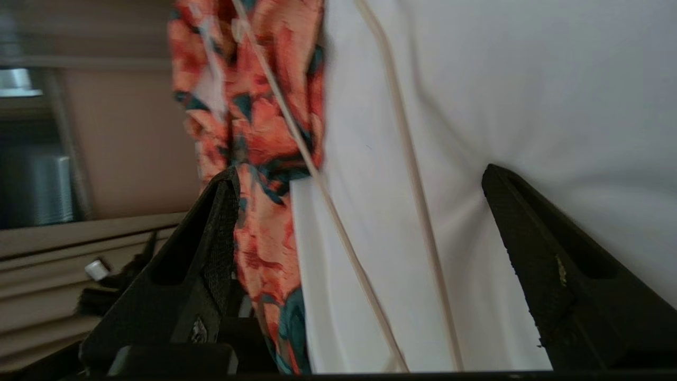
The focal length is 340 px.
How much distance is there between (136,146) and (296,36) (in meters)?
1.492

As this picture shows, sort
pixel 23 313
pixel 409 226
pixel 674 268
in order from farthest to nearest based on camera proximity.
pixel 23 313 → pixel 409 226 → pixel 674 268

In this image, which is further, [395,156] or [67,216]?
[67,216]

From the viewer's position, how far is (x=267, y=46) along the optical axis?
0.936 feet

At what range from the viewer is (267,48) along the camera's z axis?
0.286m

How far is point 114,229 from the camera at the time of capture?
4.817 feet

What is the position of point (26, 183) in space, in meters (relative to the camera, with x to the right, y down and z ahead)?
(-1.281, -0.033, 1.365)

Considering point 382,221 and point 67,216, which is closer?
point 382,221

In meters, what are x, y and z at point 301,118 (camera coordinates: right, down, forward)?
(-0.029, -0.056, 0.258)

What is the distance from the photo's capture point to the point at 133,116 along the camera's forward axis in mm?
1420

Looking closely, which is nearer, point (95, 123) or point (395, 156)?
point (395, 156)

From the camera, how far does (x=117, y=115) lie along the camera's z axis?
1.396 meters

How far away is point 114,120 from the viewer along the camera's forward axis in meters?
1.399

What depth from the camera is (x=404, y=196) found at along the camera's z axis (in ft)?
0.574

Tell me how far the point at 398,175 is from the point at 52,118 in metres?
1.668

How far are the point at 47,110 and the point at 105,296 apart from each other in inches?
39.95

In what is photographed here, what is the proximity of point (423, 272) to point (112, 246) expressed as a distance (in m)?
1.652

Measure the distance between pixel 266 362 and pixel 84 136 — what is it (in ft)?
4.525

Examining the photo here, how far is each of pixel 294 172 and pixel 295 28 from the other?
104 mm

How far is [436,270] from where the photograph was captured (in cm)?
16.1

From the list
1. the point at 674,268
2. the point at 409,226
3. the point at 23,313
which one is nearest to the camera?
the point at 674,268

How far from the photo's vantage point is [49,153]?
4.474 ft

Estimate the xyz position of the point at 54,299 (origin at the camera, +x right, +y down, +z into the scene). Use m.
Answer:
(-1.124, 0.425, 1.315)
